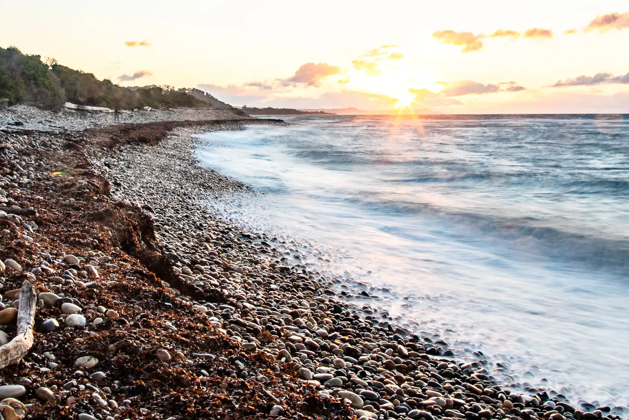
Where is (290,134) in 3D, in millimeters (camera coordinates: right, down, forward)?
(-2116, -6394, 48119)

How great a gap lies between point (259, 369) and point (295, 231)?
6.54 metres

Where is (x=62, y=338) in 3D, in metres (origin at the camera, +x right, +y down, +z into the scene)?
(-1.60, 0.80, 3.64)

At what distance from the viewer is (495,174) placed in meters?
19.4

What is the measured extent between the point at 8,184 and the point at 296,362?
6.12 meters

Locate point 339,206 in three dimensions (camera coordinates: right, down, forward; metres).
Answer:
(0.51, -0.15, 13.77)

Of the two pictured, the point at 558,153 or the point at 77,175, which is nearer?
the point at 77,175

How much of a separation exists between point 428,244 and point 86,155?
9211 millimetres

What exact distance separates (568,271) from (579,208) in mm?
5132

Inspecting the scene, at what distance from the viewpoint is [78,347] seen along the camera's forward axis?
358cm

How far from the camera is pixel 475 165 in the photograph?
22047mm

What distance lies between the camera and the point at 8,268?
436cm

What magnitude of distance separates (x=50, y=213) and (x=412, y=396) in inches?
189

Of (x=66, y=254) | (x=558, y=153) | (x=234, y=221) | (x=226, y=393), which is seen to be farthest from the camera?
(x=558, y=153)

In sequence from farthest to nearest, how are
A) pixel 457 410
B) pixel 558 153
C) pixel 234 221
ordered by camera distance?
pixel 558 153 → pixel 234 221 → pixel 457 410

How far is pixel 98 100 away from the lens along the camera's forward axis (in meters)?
48.4

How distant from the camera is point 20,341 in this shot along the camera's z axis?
3.30 m

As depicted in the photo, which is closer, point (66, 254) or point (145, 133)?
point (66, 254)

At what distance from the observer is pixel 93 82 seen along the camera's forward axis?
49.5m

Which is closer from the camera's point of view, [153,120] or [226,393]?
[226,393]

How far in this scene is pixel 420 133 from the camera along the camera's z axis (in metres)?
47.9

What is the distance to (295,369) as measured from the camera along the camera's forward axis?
428 cm

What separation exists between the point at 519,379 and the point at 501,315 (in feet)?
5.76
